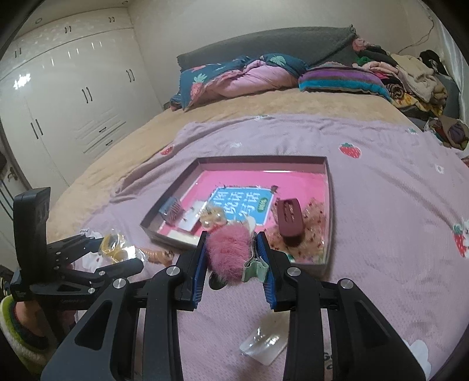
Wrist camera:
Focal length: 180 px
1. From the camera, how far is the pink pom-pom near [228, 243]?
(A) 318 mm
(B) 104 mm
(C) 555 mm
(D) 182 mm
B
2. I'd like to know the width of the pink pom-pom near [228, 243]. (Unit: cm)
2.6 cm.
